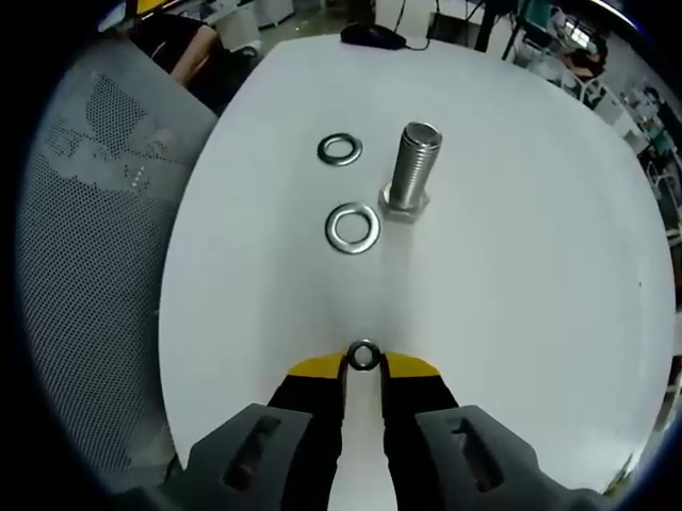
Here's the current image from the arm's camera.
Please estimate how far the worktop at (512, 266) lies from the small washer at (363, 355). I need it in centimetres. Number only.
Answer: 12.2
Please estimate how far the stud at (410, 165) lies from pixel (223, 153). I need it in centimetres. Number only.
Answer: 18.3
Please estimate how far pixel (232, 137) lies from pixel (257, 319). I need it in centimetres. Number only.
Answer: 18.2
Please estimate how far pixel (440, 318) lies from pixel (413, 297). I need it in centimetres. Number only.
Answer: 2.2
